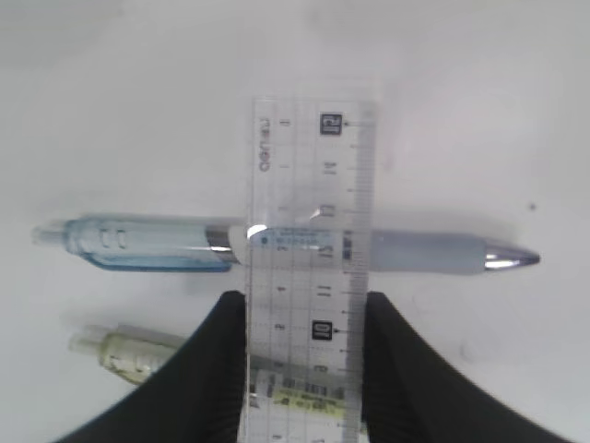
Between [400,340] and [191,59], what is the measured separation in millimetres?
95

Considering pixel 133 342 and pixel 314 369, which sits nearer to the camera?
pixel 314 369

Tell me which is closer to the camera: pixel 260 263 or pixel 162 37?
pixel 260 263

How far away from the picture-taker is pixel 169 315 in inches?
5.83

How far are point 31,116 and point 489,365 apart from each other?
16.0 centimetres

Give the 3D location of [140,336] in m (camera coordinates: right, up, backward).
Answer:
(-0.051, -0.043, -0.150)

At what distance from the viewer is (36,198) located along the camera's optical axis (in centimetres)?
14.4

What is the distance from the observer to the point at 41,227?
0.146m

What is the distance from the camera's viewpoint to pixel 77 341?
0.500 ft

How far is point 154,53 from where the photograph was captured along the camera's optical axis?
132 mm

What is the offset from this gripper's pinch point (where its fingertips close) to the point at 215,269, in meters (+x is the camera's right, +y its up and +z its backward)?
(-0.027, 0.013, -0.019)

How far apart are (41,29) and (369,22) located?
0.311 feet

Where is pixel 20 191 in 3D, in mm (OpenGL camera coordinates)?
(-86, 5, -144)

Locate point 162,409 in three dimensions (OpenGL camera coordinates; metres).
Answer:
(-0.020, -0.031, -0.070)

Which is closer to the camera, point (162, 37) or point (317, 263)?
point (317, 263)

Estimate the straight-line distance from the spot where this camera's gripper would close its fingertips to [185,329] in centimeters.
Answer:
4.8

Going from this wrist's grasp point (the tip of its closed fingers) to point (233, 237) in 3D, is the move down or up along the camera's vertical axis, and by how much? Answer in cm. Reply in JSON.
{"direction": "up", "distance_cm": 2.2}

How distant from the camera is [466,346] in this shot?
0.468ft

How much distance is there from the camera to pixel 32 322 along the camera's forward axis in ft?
0.500

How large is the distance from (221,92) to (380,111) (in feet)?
0.152

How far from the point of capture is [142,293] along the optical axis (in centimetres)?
14.7

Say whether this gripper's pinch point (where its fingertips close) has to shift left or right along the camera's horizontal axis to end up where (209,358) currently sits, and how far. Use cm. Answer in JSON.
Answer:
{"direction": "left", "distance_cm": 1.8}

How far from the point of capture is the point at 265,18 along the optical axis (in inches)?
5.05

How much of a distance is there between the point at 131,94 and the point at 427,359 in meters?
0.108

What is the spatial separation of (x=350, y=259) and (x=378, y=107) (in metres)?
0.048
